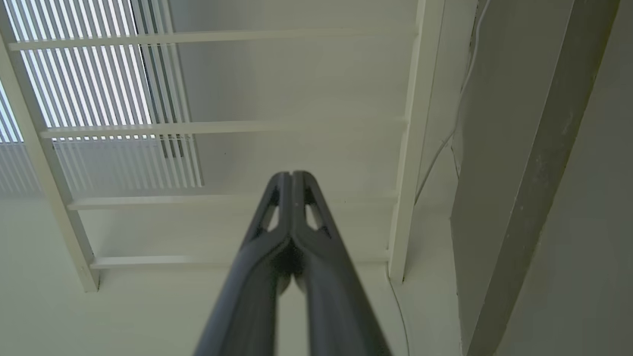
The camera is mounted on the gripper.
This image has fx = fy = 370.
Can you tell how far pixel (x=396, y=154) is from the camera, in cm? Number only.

107.5

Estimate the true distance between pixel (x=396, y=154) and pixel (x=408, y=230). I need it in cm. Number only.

24.2

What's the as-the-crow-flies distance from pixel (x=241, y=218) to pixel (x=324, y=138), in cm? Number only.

31.8

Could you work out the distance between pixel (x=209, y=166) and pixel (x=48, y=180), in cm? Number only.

40.4

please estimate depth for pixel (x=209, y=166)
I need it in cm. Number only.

105.8

